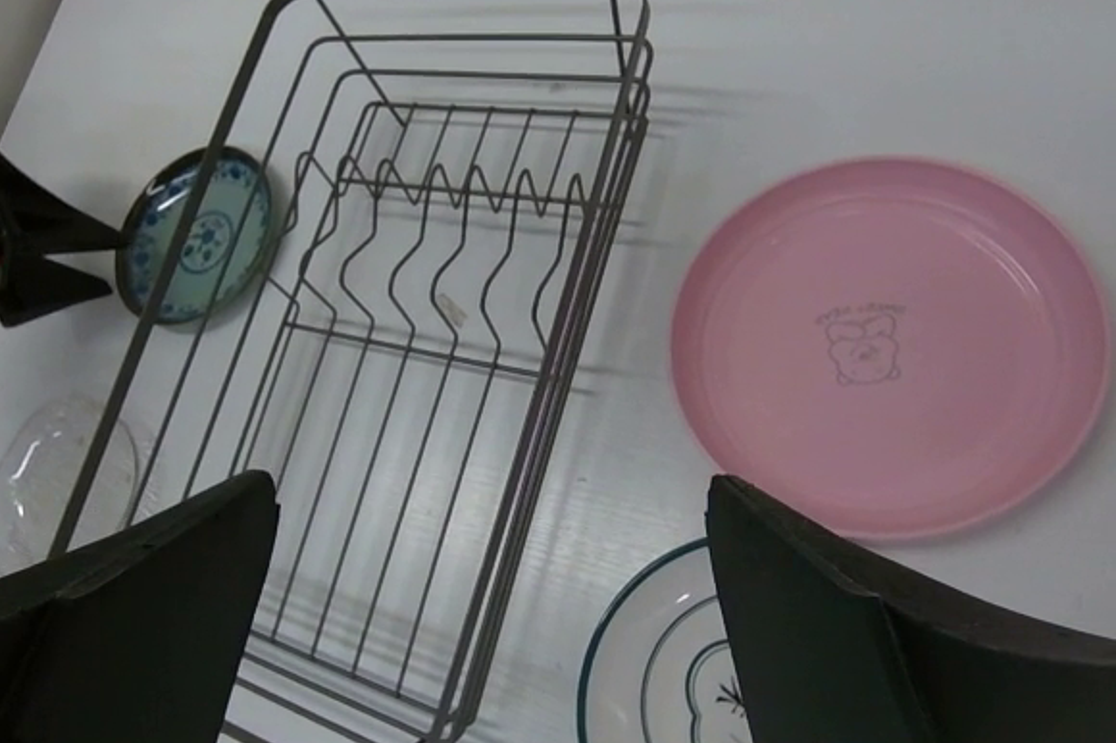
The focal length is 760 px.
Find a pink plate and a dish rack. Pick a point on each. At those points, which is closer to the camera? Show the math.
Pink plate: pixel (891, 326), depth ~ 38.9 cm
Dish rack: pixel (447, 143), depth ~ 53.0 cm
Comparison: 38.9 < 53.0
Answer: pink plate
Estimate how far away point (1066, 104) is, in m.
0.391
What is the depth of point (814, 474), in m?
0.382
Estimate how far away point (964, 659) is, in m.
0.062
